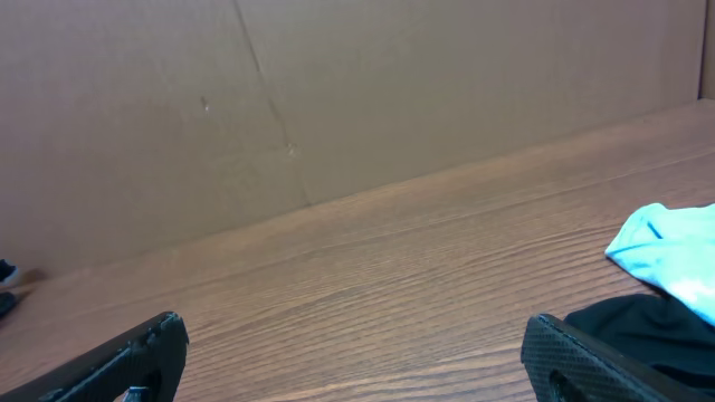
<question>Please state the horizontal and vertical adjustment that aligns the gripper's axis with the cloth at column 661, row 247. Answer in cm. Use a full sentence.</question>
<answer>The in-plane displacement from the gripper axis to the cloth at column 661, row 247 amounts to 25.5 cm to the right and 8.9 cm down.</answer>
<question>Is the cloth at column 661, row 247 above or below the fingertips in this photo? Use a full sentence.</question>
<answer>In the photo, the cloth at column 661, row 247 is above the fingertips.</answer>
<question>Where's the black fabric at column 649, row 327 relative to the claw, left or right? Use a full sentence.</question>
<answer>Relative to my fingers, the black fabric at column 649, row 327 is on my right.</answer>
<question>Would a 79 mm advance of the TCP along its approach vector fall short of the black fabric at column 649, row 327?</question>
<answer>yes</answer>
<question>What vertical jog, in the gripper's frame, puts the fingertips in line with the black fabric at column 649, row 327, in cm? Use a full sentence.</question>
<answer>In the gripper's frame, the vertical correction needed to align with the black fabric at column 649, row 327 is 11.8 cm down.</answer>
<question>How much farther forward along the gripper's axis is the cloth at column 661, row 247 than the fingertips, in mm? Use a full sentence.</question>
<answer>Along the tool axis, the cloth at column 661, row 247 sits beyond the tool tip by 185 mm.</answer>
